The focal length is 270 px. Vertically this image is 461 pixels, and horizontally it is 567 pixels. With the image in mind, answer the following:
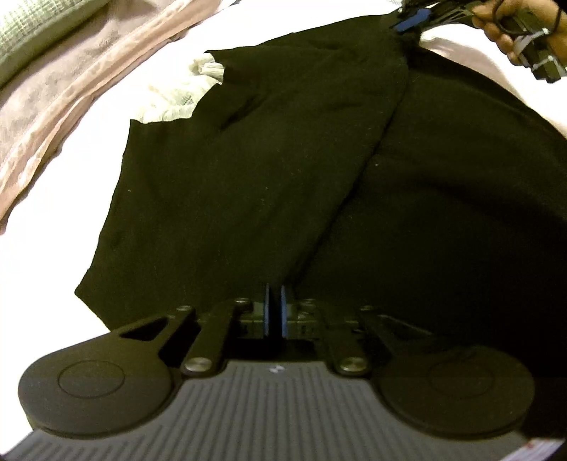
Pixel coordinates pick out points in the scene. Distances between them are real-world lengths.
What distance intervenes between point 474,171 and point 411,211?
75 mm

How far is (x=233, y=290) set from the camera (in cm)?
16.2

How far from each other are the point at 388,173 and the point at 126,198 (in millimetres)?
223

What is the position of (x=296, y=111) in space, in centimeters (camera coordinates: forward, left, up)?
(22.0, -1.7, 10.2)

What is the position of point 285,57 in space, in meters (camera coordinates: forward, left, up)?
(0.259, -0.009, 0.194)

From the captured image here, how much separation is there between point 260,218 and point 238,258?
0.03 meters

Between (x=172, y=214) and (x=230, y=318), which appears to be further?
(x=172, y=214)

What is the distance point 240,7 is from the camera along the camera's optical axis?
1.354ft

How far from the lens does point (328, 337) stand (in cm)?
7.4

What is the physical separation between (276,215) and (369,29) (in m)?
0.33

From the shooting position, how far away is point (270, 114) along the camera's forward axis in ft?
0.73

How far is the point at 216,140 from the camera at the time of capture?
0.22 meters

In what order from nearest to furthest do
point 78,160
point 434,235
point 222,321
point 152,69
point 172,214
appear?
point 222,321, point 434,235, point 172,214, point 78,160, point 152,69

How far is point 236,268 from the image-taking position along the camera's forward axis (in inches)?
6.64

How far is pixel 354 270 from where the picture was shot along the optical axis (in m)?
0.16

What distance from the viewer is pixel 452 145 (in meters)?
0.18

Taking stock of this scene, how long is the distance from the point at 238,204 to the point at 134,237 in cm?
9.3

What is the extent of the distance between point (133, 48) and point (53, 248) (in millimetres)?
361

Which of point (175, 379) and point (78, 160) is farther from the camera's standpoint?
point (78, 160)

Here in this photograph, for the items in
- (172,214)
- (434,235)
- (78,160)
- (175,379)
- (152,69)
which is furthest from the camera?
(152,69)

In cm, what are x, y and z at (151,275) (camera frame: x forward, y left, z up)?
(17.7, 9.3, -3.6)

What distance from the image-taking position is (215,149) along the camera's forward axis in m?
0.21

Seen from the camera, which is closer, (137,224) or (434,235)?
(434,235)
